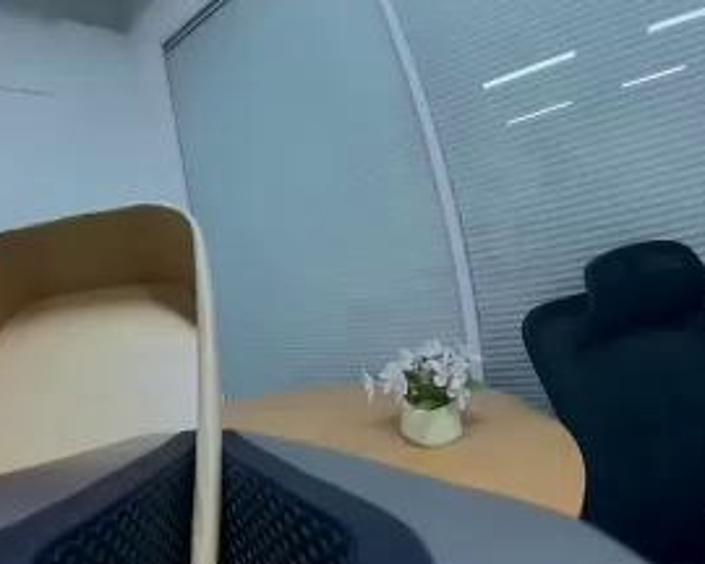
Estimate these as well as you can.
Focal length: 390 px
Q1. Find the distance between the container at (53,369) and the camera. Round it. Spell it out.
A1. twelve centimetres

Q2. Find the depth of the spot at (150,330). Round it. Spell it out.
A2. fourteen centimetres

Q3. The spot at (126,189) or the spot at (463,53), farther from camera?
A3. the spot at (126,189)

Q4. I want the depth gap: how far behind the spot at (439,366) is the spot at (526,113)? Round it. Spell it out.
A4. twenty-four centimetres

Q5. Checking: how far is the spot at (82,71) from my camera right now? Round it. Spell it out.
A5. one hundred thirty-five centimetres

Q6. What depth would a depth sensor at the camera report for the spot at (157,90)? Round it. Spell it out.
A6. one hundred fifty-five centimetres

